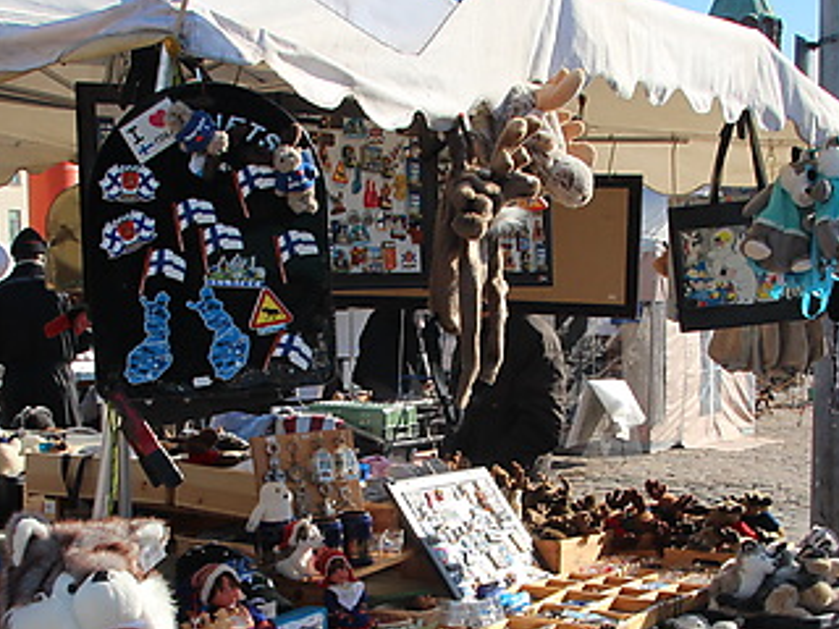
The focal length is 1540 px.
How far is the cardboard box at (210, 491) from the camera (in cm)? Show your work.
Opposite edges: (175, 491), (258, 491)
Physical span ≈ 31.3 cm
Span in pixels = 258 − 175 = 83 px
Depth = focal length × physical span / span in pixels = 1540 × 31.3 / 83 = 580.7 cm
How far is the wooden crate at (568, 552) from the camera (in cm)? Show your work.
Opposite edges: (535, 549), (603, 544)
Physical span ≈ 26.6 cm
Span in pixels = √((603 − 535)² + (549 − 544)²) = 68 px
Depth = focal length × physical span / span in pixels = 1540 × 26.6 / 68 = 602.4 cm
